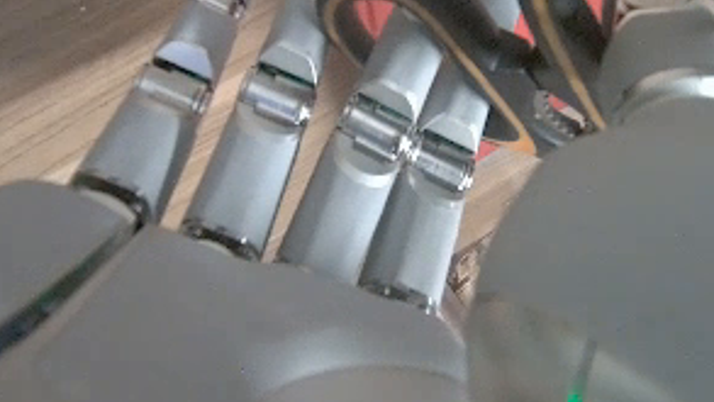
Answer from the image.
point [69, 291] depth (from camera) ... 0.070 m
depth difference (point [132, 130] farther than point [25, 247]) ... 0.032 m
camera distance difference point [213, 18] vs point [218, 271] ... 0.045 m
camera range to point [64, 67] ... 0.195 m
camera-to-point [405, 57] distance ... 0.113 m
